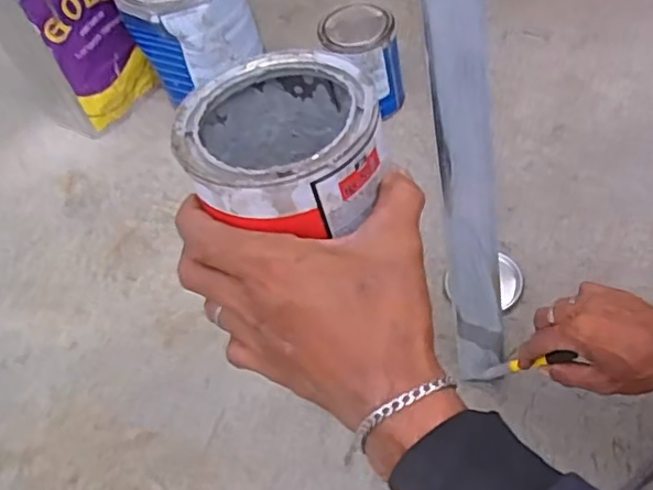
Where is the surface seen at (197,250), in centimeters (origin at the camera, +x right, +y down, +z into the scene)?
(-6.1, 0.3, 33.6)

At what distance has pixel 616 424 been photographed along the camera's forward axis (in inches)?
25.31

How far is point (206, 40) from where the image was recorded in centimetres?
91.0

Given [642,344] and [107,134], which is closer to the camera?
[642,344]

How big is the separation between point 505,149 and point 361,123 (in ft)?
1.986

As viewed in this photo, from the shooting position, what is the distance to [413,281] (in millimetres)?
301

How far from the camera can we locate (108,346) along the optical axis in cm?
82.0

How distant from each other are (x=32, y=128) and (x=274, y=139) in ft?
2.498

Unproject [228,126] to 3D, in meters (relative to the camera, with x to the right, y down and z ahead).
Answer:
(-0.055, -0.069, 0.398)

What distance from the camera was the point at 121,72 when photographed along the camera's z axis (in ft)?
3.361

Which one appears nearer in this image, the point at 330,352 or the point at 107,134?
the point at 330,352

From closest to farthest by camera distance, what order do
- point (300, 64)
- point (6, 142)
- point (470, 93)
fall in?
point (300, 64), point (470, 93), point (6, 142)

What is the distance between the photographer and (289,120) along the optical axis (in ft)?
1.348

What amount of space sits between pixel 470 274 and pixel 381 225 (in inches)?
12.80

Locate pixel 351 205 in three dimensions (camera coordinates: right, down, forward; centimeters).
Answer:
(1.3, -2.0, 33.3)

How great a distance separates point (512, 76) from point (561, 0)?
0.190 m

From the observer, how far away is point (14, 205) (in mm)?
987

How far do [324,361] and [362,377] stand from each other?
0.020 metres

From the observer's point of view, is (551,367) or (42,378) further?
(42,378)

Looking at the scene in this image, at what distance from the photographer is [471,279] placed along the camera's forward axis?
2.056 feet

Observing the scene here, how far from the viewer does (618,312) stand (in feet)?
1.654

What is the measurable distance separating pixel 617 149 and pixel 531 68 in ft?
0.674

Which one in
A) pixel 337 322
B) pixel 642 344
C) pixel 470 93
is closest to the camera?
pixel 337 322
